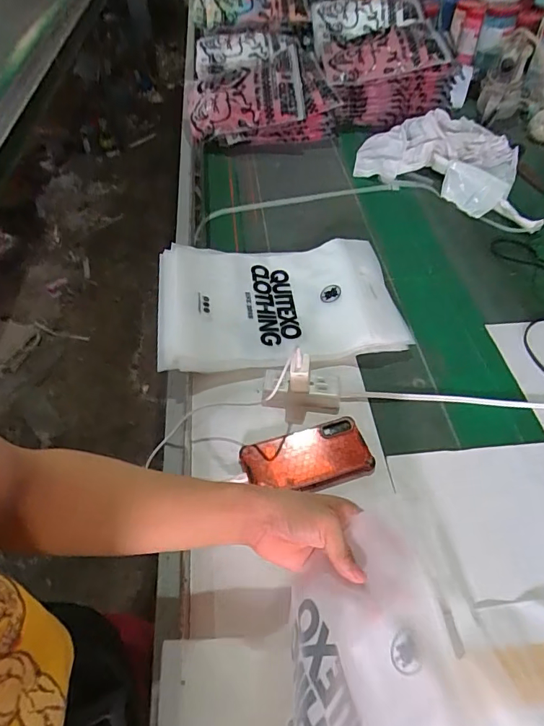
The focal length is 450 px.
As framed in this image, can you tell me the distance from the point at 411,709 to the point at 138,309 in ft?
5.578

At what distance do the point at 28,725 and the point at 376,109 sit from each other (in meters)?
1.371

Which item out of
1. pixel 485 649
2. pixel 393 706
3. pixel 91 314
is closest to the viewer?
pixel 393 706

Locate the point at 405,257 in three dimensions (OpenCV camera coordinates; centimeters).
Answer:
(25.2, -19.8, 84.3)

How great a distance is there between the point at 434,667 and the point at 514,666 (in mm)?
102

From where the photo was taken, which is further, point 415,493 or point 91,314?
point 91,314

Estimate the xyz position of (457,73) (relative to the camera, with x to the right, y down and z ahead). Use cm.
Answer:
(46.9, -72.9, 112.8)

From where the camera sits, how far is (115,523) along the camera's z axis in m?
0.400

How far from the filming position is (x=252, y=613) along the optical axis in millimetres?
476

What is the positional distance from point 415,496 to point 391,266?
437 millimetres

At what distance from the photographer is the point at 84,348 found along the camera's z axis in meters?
1.789

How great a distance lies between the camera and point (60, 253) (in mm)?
2071

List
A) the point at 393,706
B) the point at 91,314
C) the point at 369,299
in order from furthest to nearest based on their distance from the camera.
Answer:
the point at 91,314 → the point at 369,299 → the point at 393,706

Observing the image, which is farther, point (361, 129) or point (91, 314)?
point (91, 314)

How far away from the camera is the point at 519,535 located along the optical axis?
0.527 metres

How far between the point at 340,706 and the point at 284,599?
0.429 ft

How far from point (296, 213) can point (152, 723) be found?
87.0 cm

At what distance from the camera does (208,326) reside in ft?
2.365

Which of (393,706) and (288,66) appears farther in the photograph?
(288,66)

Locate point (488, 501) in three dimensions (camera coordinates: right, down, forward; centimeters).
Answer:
(26.9, 17.1, 55.4)

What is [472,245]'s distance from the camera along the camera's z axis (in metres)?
0.898

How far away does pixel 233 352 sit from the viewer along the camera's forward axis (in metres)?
0.687

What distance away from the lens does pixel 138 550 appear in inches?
16.19
